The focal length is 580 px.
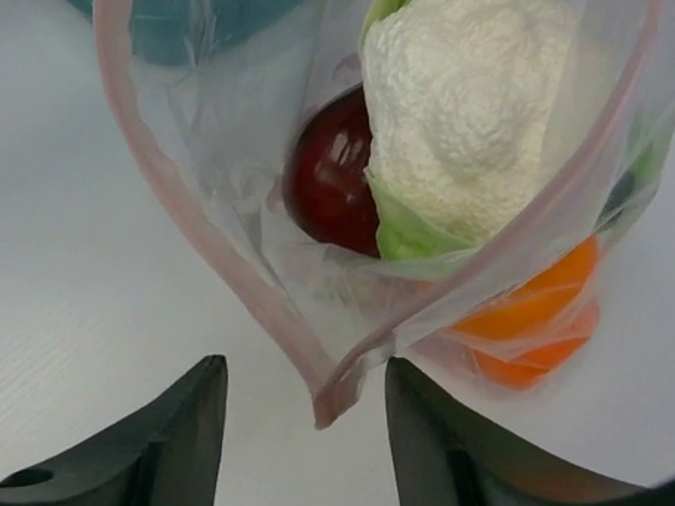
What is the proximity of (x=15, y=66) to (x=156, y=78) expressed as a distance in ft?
0.304

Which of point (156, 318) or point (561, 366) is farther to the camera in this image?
point (561, 366)

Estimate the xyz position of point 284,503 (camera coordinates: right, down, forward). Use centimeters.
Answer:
(-3.0, 14.2, 31.6)

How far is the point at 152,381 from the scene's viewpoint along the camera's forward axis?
326 mm

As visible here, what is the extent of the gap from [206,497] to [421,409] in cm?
4.9

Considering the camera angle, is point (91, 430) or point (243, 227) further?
point (243, 227)

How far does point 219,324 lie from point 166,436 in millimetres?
258

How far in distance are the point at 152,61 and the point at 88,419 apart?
232mm

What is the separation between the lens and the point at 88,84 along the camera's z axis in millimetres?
381

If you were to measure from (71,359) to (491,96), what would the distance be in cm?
26.8

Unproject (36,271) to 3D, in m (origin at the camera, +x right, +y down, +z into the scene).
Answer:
(-0.180, 0.011, 0.335)

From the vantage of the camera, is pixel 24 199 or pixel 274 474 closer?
pixel 274 474

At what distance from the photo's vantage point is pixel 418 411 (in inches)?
4.31

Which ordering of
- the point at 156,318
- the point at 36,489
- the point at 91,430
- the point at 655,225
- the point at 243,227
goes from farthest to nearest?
the point at 655,225, the point at 243,227, the point at 156,318, the point at 91,430, the point at 36,489

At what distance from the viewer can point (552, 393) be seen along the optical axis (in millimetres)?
365

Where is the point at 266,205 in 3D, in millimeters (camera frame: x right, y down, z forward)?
(-46, -30, 372)

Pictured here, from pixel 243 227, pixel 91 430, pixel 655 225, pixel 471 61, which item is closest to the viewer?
pixel 471 61

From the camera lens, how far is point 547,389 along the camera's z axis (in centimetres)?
36.5

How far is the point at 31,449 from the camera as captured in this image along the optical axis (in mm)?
302

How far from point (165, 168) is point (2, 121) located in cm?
10.9

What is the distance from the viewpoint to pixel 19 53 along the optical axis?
38.0 centimetres

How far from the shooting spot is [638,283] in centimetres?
40.2

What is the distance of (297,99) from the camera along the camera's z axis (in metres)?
0.404
